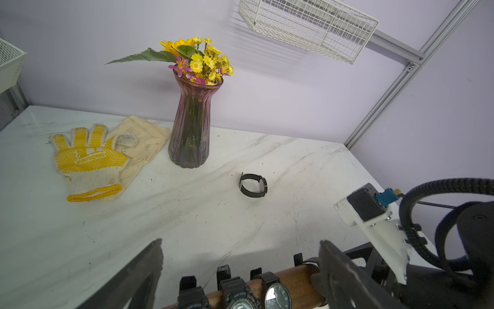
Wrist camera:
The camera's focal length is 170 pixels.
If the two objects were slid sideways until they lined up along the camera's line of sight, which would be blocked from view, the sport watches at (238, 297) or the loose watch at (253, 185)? the loose watch
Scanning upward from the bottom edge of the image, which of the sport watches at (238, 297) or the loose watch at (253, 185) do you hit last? the loose watch
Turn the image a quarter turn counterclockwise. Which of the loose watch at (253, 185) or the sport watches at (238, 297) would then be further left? the loose watch
